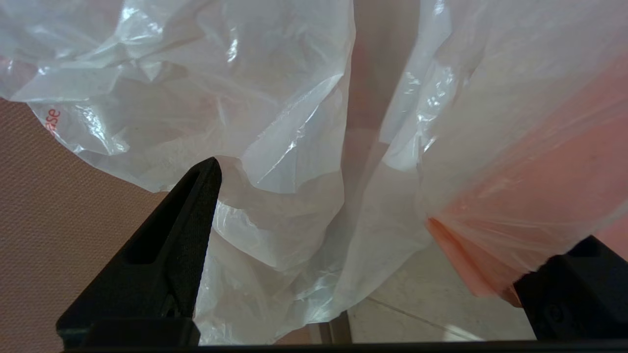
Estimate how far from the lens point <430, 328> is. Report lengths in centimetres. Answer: About 25.5 cm
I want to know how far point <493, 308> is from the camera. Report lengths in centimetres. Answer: About 21.4 cm
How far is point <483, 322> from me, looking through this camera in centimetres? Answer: About 22.2 cm
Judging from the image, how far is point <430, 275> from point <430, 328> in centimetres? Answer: About 5.2 cm
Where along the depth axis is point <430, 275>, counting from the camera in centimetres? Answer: About 23.7 cm
